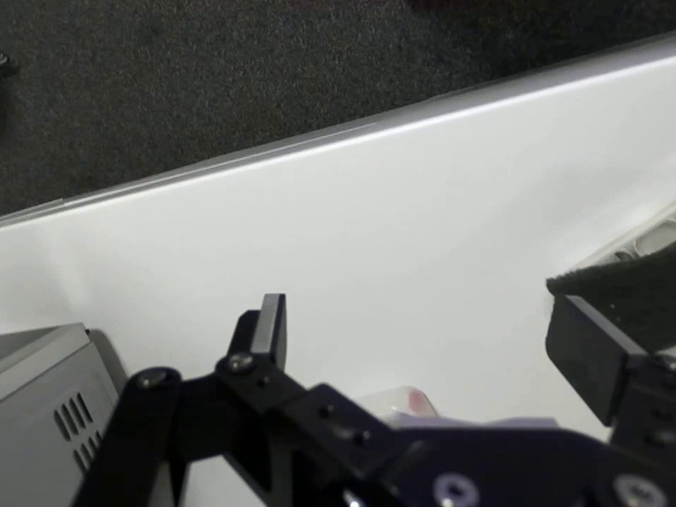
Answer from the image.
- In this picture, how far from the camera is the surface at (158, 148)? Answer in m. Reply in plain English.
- Looking through the camera, the surface at (158, 148) is about 1.508 m away.
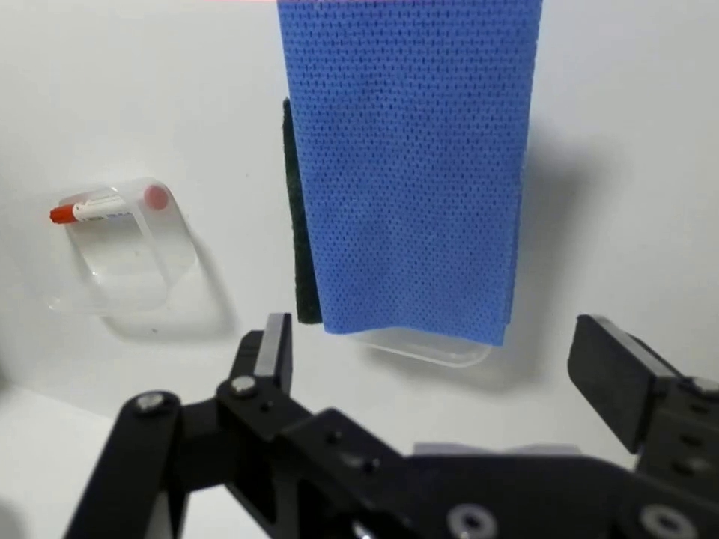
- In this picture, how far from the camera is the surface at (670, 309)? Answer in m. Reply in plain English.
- Looking through the camera, the surface at (670, 309) is about 0.346 m away.
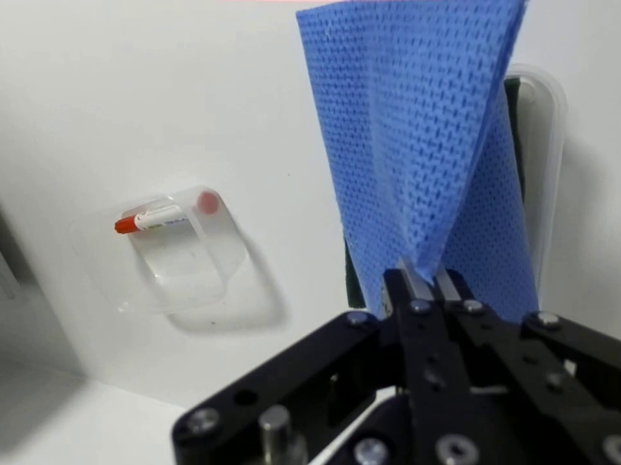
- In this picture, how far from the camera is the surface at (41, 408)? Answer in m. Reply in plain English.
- Looking through the camera, the surface at (41, 408) is about 0.713 m away.
